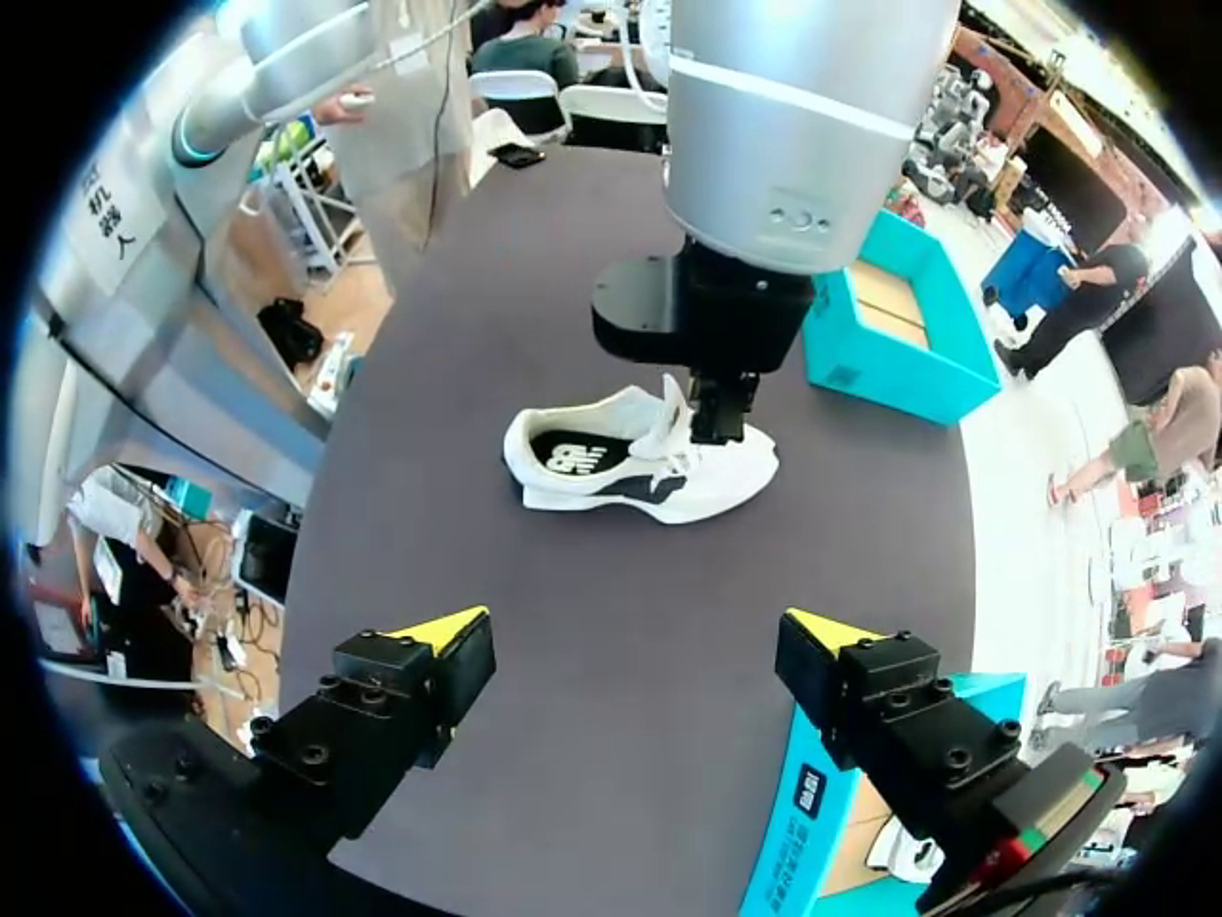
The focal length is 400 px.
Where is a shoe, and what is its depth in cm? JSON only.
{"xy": [640, 461], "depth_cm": 36.2}
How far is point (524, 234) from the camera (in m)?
0.58
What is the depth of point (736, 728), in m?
0.37
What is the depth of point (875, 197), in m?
0.10
